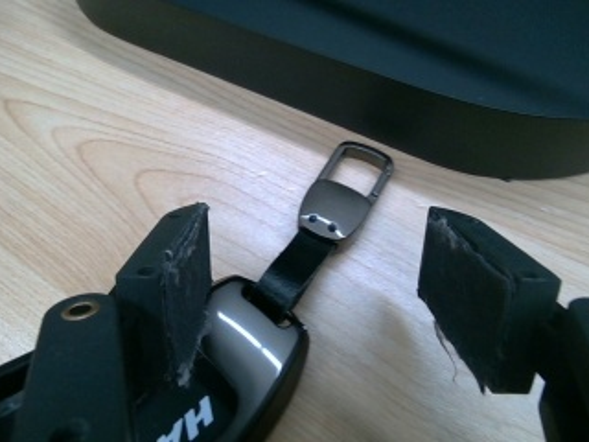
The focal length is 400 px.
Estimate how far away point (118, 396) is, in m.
0.05
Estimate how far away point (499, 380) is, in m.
0.07
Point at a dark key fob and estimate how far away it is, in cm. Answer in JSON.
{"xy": [230, 402], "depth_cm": 8.1}
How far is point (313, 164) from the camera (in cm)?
14.5
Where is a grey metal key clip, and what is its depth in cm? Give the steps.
Pixel: (335, 207)
Opposite edges: (319, 176), (371, 207)
Apparent size = √((371 - 319)² + (207 - 176)²) = 61 px
Physical size ≈ 2.0 cm
Depth = focal length · physical size / apparent size = 400 · 2.0 / 61 = 13.1 cm
